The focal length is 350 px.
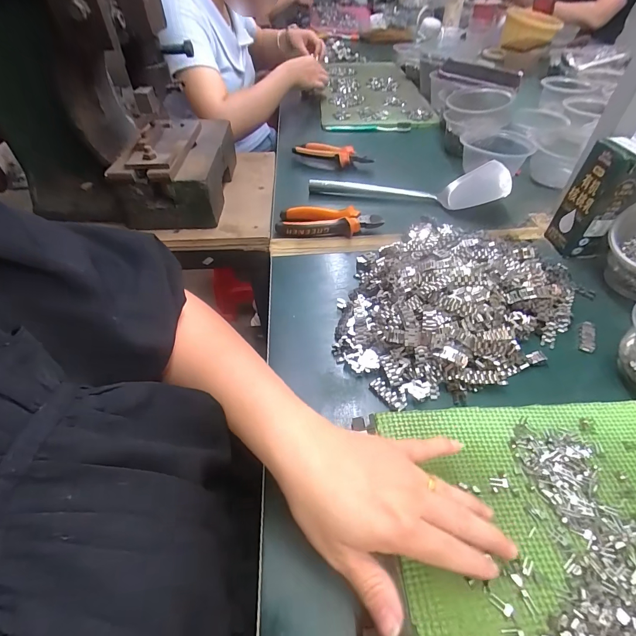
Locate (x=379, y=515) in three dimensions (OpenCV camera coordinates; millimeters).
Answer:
(37, 119, 209)

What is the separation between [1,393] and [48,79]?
0.519 m

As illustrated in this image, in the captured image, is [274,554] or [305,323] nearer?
[274,554]

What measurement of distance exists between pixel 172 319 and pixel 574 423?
35.0cm

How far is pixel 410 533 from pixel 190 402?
0.533 ft

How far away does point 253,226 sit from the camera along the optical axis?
55.3cm

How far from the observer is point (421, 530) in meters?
0.210

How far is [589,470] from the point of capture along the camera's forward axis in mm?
276

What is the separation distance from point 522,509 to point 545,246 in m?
0.377

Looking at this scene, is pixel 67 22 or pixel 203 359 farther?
pixel 67 22

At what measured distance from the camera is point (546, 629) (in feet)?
0.703

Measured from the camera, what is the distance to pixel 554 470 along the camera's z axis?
0.902 ft

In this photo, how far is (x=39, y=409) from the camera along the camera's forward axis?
0.520 feet

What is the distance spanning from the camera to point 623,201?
409 millimetres

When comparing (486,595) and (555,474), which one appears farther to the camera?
(555,474)

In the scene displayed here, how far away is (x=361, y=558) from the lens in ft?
0.686

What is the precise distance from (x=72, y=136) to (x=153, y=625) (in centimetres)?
61.4

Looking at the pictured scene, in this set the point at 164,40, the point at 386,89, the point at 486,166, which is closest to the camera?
the point at 164,40

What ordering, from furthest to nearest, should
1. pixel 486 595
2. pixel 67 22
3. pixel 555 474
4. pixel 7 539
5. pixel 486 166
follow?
pixel 486 166 > pixel 67 22 > pixel 555 474 > pixel 486 595 > pixel 7 539

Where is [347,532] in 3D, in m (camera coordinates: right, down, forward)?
(0.018, 0.128, 0.209)

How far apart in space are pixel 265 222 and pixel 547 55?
1165 millimetres

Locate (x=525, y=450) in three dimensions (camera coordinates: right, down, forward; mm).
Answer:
(170, 109, 287)

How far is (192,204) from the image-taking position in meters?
0.520
